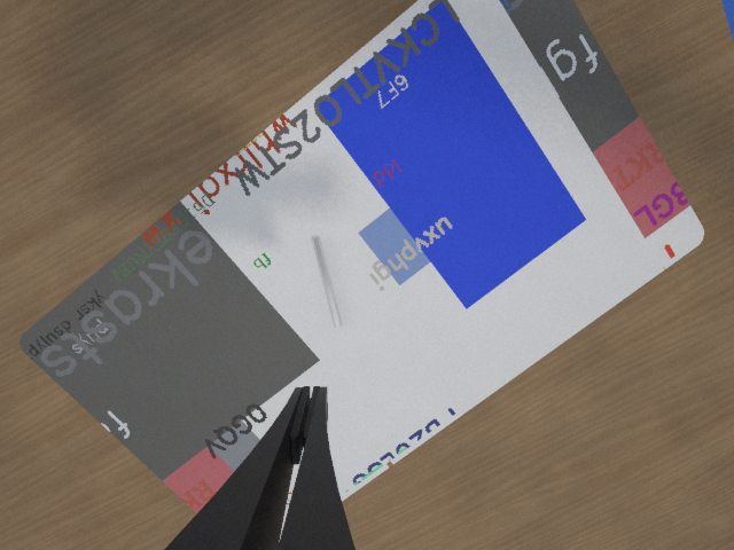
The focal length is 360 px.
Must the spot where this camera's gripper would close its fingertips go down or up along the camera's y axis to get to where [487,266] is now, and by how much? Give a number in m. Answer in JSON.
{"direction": "up", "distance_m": 0.044}

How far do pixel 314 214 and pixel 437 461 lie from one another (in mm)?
188

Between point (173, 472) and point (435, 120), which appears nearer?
point (435, 120)

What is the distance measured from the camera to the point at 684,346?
24.2 centimetres

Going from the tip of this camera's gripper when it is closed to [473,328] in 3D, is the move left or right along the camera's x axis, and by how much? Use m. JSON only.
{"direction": "right", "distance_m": 0.086}

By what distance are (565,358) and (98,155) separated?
1.027 feet

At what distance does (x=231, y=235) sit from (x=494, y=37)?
18.8 centimetres

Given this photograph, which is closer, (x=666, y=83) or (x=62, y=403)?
(x=666, y=83)

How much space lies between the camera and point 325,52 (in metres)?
0.199

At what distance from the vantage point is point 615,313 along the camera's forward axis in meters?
0.236

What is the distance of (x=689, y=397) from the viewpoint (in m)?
0.250

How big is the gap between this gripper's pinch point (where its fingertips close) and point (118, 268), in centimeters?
17.2

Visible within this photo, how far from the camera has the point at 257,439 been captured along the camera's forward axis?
24.0cm

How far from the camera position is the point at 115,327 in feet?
0.727

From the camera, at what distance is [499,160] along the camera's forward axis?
213 mm

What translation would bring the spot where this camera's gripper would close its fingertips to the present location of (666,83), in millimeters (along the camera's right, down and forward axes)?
(193, -151, 96)

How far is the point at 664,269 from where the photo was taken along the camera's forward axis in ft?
0.758

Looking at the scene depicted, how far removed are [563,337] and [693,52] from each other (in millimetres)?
182

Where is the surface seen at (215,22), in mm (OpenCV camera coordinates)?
(-82, -136, 193)

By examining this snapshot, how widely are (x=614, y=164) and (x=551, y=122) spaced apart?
0.156 ft

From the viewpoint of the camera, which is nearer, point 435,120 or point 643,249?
point 435,120

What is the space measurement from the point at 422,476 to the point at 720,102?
30.0 cm

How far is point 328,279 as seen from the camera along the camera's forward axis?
8.57 inches

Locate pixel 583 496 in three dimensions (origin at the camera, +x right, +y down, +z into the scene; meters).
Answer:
(0.157, 0.162, 0.261)

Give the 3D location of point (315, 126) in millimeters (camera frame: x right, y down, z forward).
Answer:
(-29, -85, 205)
